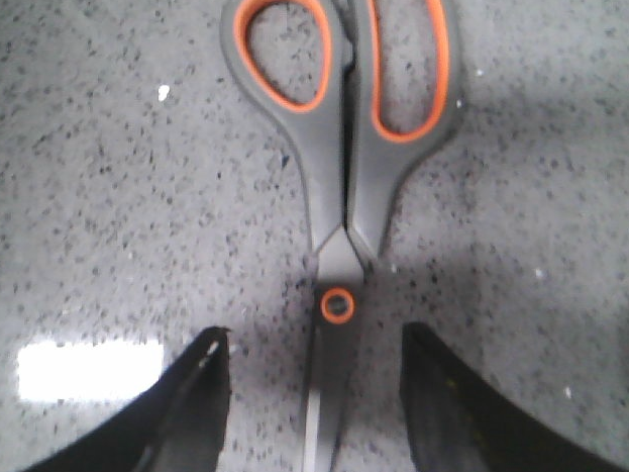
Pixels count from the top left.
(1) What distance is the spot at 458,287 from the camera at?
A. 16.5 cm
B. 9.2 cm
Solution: A
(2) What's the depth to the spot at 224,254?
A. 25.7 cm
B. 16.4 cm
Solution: B
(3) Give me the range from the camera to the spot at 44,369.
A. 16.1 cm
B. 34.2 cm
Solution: A
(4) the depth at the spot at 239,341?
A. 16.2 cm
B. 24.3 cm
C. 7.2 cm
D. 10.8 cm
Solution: A
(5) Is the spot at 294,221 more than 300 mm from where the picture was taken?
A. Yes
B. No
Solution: B
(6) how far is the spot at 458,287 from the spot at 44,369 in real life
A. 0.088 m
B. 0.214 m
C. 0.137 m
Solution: C
